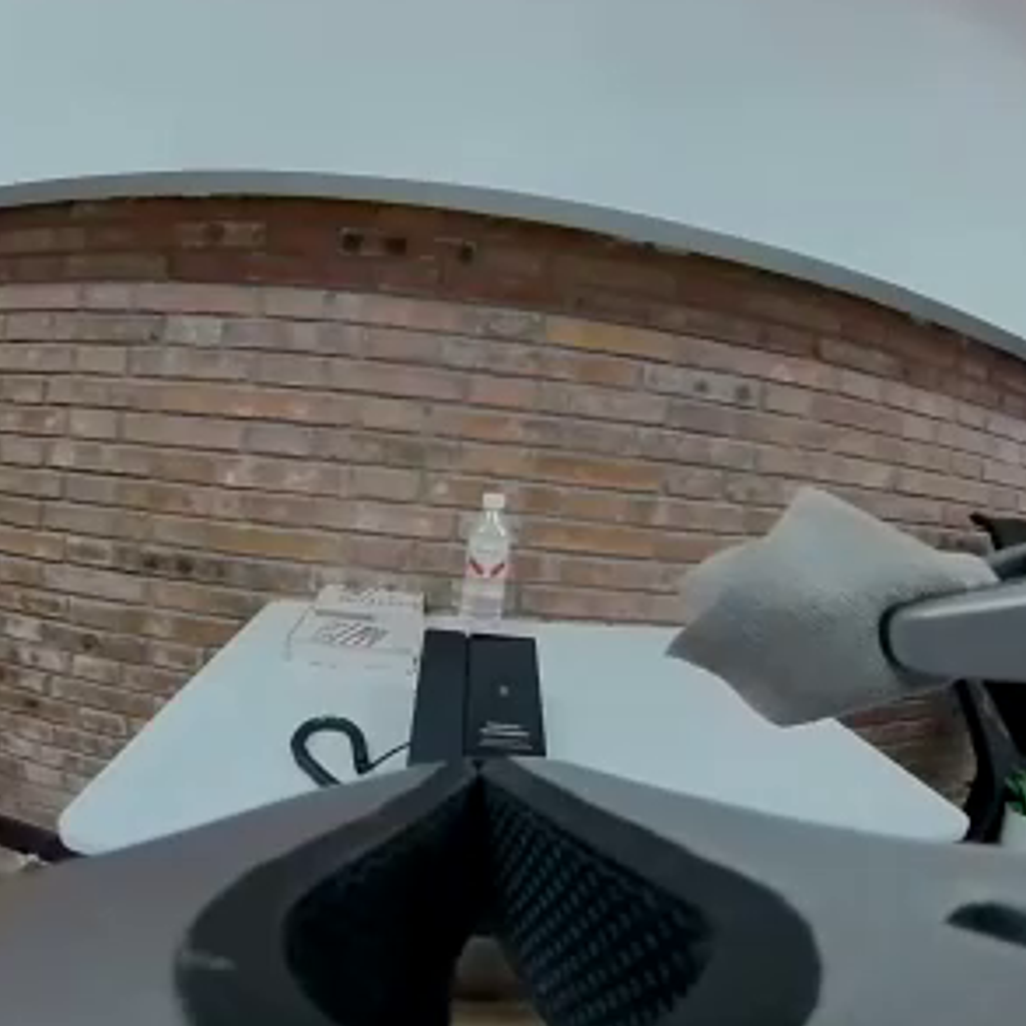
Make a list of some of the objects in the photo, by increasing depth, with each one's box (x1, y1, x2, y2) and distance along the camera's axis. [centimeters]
black rectangular box: [466, 634, 546, 756]; 49.9 cm
white side table: [60, 602, 966, 854]; 64.0 cm
clear plastic bottle: [455, 494, 511, 627]; 77.8 cm

